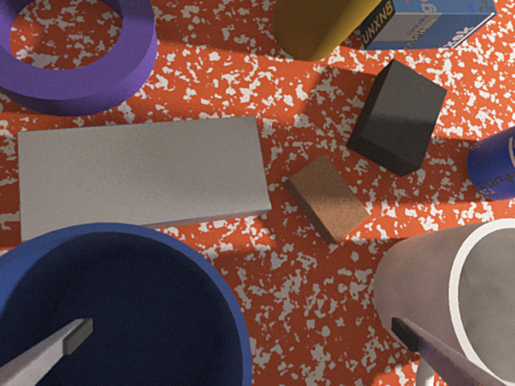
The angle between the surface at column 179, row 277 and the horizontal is 0°.
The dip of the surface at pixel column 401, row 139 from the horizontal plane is 0°.
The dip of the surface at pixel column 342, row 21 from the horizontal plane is 83°.
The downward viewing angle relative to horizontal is 73°.
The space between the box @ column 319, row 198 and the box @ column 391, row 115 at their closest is 0.027m.
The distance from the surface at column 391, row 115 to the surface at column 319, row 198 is 0.083m.
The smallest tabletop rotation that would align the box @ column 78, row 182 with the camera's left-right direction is 9°.
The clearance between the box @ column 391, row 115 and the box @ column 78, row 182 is 0.073m.
